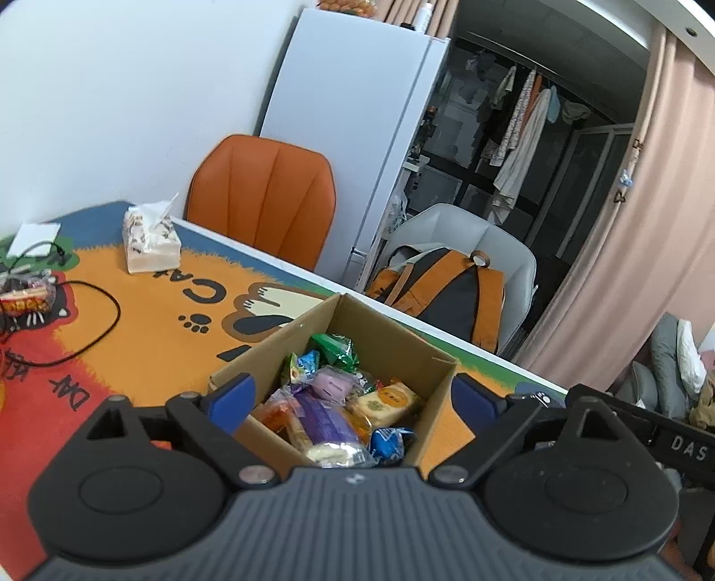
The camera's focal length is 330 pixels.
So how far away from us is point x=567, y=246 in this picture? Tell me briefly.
Close to 2.20 metres.

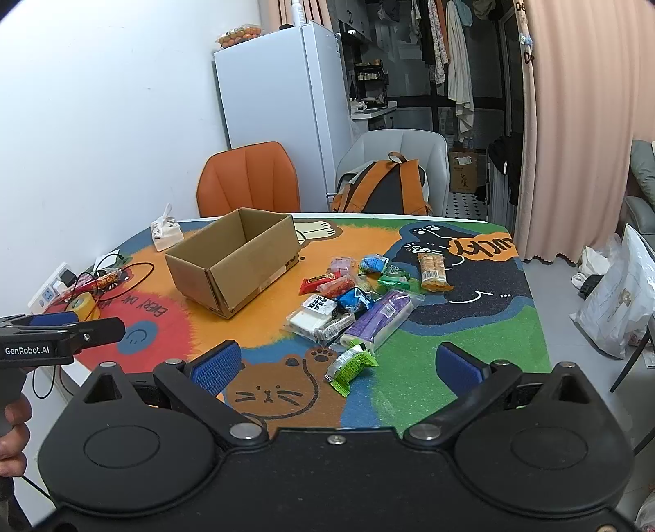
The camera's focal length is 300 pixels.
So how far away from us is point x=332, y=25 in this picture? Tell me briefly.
Close to 1.40 metres.

